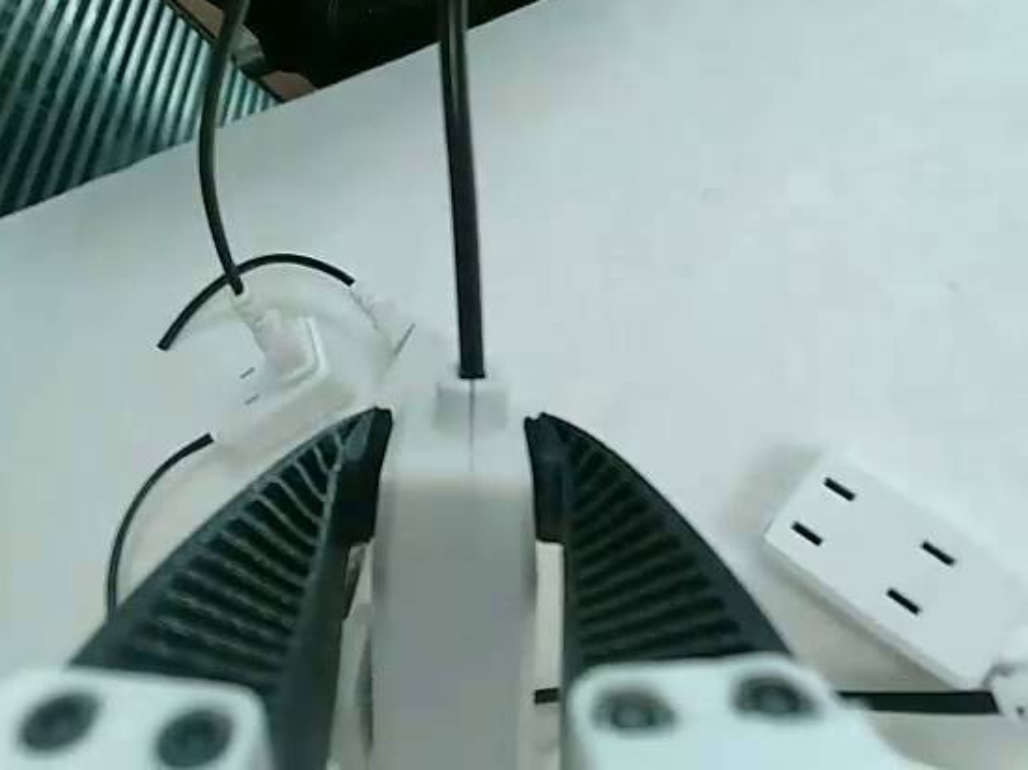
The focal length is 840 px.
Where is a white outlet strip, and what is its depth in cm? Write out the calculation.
Pixel: (902, 562)
Edge pixels: (859, 624), (939, 516)
Apparent size = √((939 - 859)² + (624 - 516)²) = 134 px
Actual size ≈ 2.9 cm
Distance = focal length × actual size / apparent size = 840 × 2.9 / 134 = 18.2 cm
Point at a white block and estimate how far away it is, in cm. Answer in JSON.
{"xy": [448, 565], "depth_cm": 11.5}
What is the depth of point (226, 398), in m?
0.298
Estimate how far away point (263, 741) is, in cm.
6.9
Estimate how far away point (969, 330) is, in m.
0.208
